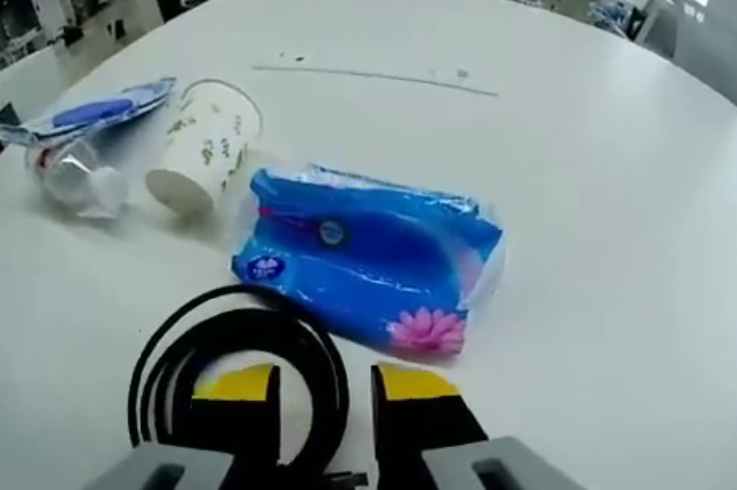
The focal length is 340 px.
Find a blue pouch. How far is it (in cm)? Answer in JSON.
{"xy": [91, 109], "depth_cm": 29.6}
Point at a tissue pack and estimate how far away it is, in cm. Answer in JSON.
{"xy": [370, 259], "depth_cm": 17.5}
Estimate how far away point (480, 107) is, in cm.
29.3
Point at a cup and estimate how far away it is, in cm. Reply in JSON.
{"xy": [200, 146], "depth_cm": 20.6}
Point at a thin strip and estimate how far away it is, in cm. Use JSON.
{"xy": [370, 74], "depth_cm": 35.0}
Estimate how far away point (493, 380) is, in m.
0.141
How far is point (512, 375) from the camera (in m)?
0.140
